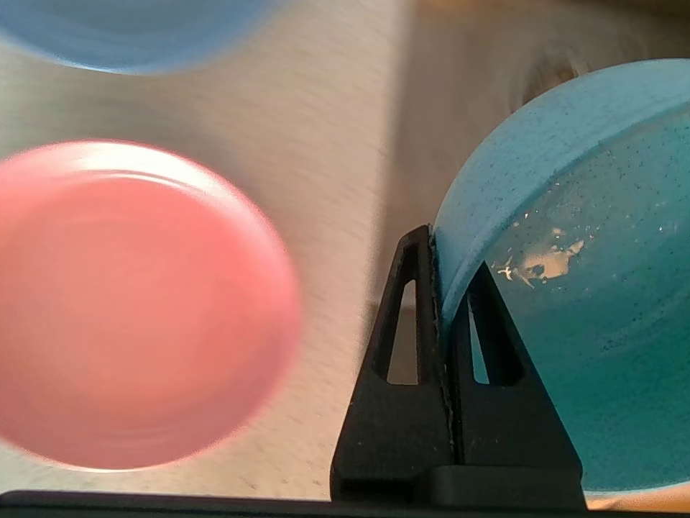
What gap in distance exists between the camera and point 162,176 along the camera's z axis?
0.288 metres

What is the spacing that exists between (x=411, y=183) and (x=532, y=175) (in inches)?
18.40

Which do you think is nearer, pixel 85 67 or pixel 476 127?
pixel 85 67

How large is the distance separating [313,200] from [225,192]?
57 mm

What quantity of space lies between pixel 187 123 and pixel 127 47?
4.8 cm

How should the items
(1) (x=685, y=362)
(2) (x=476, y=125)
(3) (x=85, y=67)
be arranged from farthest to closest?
(2) (x=476, y=125) → (3) (x=85, y=67) → (1) (x=685, y=362)

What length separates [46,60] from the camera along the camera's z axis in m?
0.268

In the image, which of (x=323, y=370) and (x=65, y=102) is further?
(x=323, y=370)

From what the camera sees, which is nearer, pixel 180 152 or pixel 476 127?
pixel 180 152

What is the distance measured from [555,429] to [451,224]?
4.9 cm

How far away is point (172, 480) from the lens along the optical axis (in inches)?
13.35

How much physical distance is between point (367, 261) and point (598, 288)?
7.66 inches

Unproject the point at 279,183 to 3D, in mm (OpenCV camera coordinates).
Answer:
(-42, -49, 308)

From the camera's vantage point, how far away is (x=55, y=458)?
294 millimetres

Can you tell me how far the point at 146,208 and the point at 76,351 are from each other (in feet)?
0.335

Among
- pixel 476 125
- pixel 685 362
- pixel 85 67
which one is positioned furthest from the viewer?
pixel 476 125

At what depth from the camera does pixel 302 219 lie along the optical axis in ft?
1.039

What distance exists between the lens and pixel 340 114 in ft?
0.998

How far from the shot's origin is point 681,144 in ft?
0.405

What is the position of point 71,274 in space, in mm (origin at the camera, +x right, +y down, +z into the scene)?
(-166, 9, 299)

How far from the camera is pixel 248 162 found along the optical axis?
30.2 cm

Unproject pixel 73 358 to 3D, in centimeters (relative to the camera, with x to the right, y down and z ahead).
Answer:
(-17.0, 6.3, 30.8)

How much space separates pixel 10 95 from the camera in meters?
0.269
